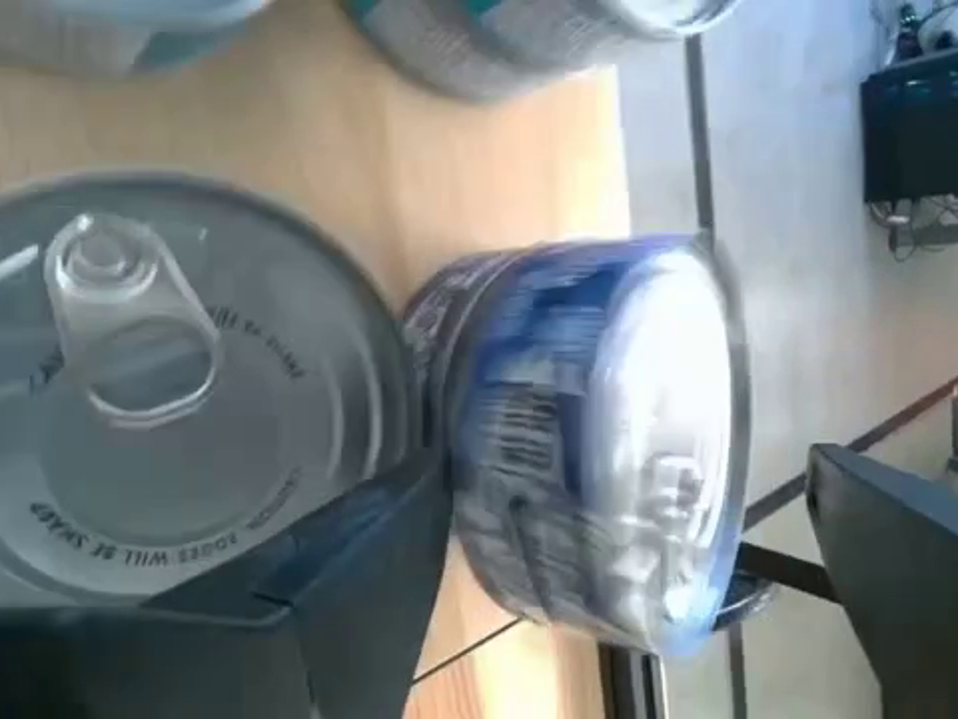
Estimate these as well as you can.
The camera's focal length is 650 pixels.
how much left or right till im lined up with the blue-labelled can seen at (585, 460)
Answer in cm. 0.9 centimeters left.
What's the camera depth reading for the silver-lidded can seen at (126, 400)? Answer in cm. 10.3 centimeters.
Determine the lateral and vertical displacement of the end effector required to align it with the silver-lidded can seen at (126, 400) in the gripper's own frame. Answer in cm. 8.3 centimeters left / 1.4 centimeters up.
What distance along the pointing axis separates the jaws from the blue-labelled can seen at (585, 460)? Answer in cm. 1.3 centimeters.
